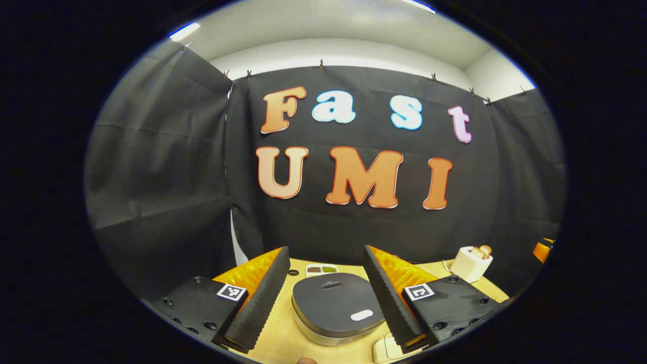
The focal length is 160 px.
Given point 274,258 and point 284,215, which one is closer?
point 274,258

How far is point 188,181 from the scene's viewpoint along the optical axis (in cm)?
60.0

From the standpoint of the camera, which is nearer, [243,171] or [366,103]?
[366,103]

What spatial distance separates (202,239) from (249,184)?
0.47 meters

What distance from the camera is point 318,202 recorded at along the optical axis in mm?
784

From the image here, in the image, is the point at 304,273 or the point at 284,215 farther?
the point at 284,215

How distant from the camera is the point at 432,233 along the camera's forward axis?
699 mm

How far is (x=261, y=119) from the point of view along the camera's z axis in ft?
2.68

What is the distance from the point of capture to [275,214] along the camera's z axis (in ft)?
2.81

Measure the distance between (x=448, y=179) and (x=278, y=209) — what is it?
0.94 meters

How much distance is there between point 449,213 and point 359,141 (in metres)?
0.67

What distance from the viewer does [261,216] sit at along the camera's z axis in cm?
91.5

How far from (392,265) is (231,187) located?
1.00 meters

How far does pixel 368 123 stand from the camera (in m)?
0.72

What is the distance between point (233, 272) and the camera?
0.296 feet

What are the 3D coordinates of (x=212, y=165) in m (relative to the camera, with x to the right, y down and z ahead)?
(-0.639, -0.126, 0.764)

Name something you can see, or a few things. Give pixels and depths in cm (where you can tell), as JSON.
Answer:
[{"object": "divided dish", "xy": [321, 270], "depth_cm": 66.7}, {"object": "pale oval button", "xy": [362, 315]}, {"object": "dark grey rice cooker", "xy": [333, 308]}, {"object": "wooden table", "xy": [275, 338]}]

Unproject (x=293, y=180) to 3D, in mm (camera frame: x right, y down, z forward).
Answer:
(-147, -26, 801)
